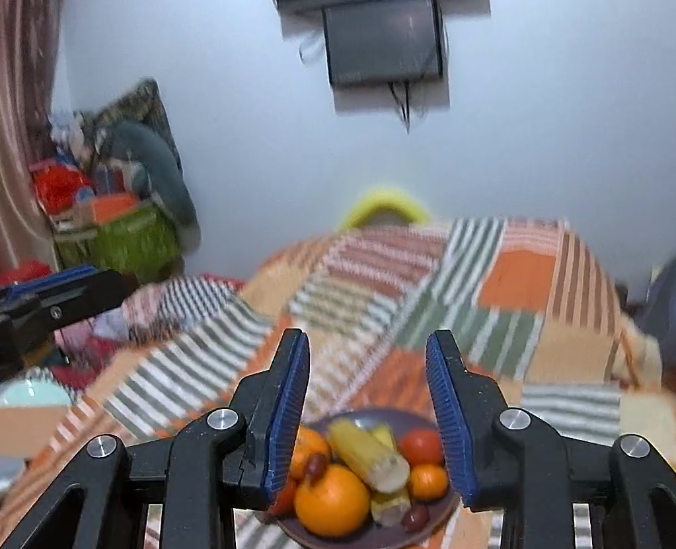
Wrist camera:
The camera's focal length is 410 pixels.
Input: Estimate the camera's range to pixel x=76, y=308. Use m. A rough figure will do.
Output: 0.14 metres
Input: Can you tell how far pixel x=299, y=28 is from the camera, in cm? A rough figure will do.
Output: 130 centimetres
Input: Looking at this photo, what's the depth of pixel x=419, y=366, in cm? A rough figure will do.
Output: 51 centimetres
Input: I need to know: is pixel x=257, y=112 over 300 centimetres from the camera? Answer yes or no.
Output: no
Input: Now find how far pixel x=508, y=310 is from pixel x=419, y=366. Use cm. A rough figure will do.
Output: 18 centimetres
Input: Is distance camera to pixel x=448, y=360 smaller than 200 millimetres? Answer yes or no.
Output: yes
